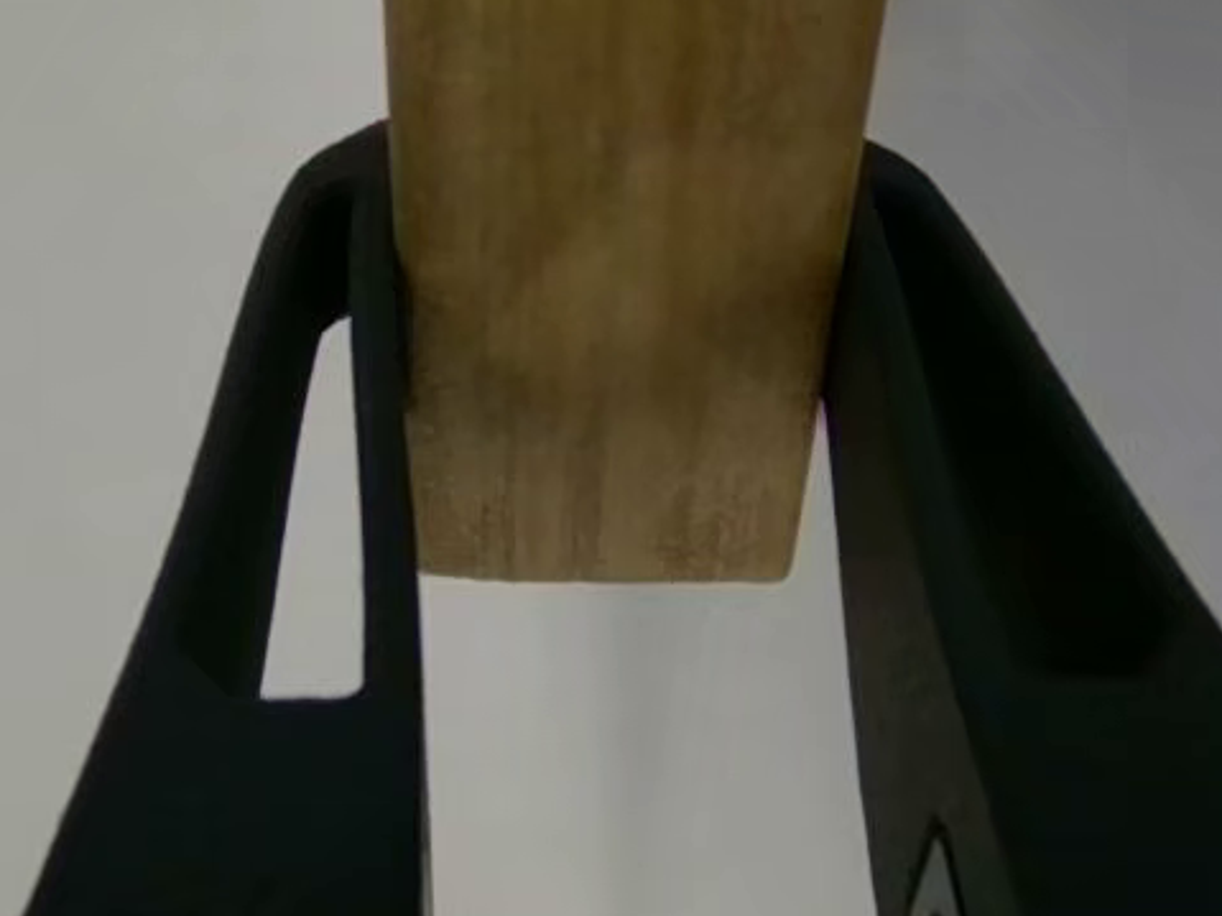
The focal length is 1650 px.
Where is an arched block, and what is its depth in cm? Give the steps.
Location: (644, 105)
Endpoints: (389, 118), (863, 118)
Size in the image = 863 - 389 = 474 px
Real size ≈ 2.9 cm
Distance from the camera = focal length * real size / size in the image = 1650 * 2.9 / 474 = 10.1 cm
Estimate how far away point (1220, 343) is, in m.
0.179
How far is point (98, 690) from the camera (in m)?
0.249
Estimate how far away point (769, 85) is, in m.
0.098
